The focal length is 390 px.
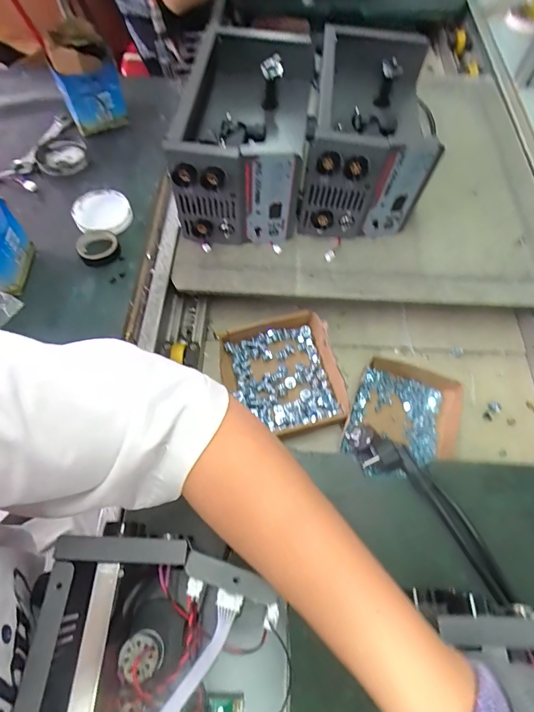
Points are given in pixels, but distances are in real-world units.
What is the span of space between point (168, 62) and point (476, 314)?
841 mm

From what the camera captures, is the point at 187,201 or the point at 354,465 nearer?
the point at 354,465

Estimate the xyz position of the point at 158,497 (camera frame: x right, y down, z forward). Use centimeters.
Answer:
(-7.5, 9.7, 27.0)

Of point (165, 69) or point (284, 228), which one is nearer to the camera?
point (284, 228)

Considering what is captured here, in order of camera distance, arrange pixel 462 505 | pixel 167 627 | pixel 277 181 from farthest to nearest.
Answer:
1. pixel 277 181
2. pixel 462 505
3. pixel 167 627

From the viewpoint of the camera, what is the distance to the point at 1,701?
217 millimetres

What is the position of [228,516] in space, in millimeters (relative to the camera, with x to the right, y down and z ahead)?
(-24, 99, 241)

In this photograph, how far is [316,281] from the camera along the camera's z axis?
578 mm

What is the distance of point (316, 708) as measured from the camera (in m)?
0.36

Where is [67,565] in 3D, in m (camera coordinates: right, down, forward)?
(-0.134, 0.141, 0.263)

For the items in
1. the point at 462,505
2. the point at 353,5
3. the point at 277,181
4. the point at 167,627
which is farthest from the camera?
the point at 353,5

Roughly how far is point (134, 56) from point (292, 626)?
4.582 feet

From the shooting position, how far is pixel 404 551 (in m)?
0.42

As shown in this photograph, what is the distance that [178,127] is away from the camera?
0.48 metres

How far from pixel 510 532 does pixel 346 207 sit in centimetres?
44.9

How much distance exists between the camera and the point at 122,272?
575mm

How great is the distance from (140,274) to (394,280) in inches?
14.86

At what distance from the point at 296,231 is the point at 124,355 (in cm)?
44.3

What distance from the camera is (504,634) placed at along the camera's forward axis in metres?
0.25

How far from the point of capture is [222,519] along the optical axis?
0.24m

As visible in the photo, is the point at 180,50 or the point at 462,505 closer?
the point at 462,505

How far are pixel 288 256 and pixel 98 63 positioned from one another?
447mm

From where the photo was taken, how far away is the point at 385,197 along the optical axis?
55.6 centimetres
